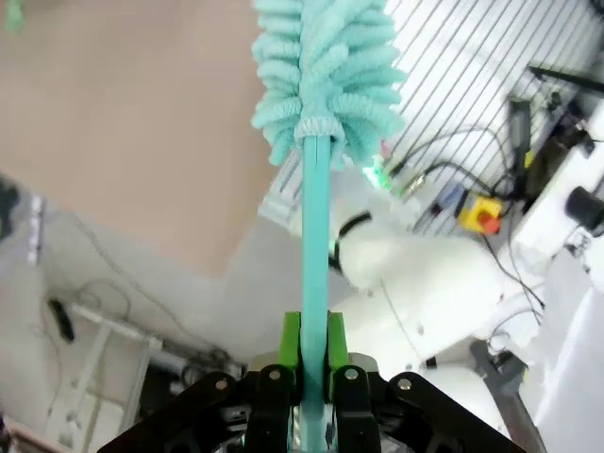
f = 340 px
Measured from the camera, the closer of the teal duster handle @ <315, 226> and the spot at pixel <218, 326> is the teal duster handle @ <315, 226>.
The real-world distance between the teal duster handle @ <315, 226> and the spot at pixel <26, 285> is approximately 236cm.
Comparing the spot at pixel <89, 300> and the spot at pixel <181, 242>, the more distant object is the spot at pixel <89, 300>.
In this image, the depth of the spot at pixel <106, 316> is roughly 175cm.
